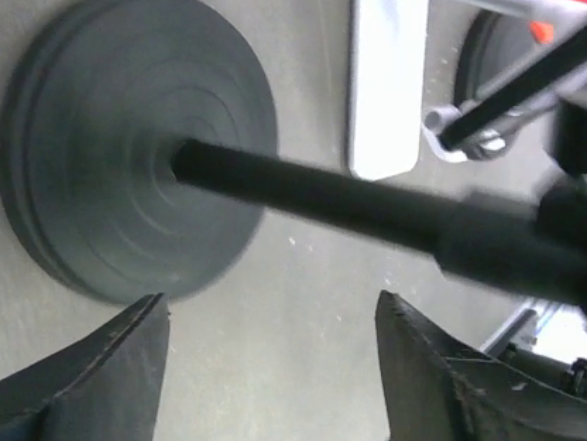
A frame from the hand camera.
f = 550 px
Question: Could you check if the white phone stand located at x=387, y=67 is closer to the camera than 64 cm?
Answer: Yes.

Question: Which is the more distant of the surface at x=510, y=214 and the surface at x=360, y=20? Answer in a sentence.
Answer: In terms of distance to the camera, between the surface at x=510, y=214 and the surface at x=360, y=20 the larger belongs to the surface at x=360, y=20.

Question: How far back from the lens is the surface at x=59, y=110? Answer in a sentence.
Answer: The estimated depth of the surface at x=59, y=110 from the camera is 15.7 cm.

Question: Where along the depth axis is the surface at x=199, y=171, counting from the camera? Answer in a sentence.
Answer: From the lens, the surface at x=199, y=171 is about 17.6 cm away.

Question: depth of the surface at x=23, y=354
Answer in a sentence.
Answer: Along the camera's viewing axis, the surface at x=23, y=354 is 17.6 cm out.

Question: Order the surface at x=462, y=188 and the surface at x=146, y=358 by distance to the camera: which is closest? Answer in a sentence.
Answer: Comparing how far the surface at x=462, y=188 and the surface at x=146, y=358 are from the camera, the nearer is the surface at x=146, y=358.

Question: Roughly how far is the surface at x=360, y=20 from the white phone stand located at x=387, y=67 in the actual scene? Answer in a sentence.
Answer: Measured in 3D, the distance from the surface at x=360, y=20 to the white phone stand located at x=387, y=67 is 3.4 cm.

